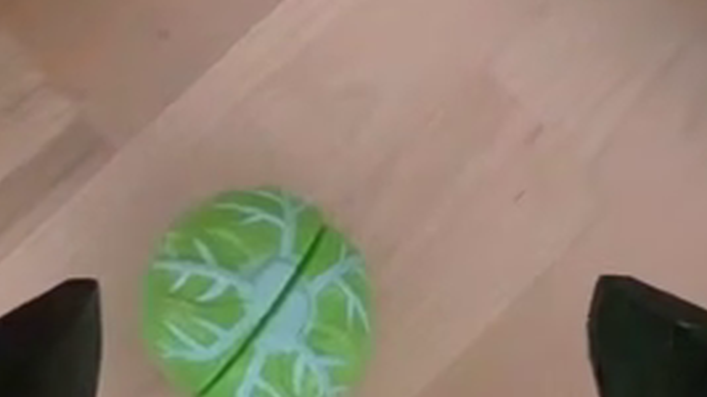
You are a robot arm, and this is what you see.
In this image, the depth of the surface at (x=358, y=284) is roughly 6.9 in.
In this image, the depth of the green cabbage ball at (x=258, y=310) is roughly 6.5 in.
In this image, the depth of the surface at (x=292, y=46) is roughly 7.9 in.
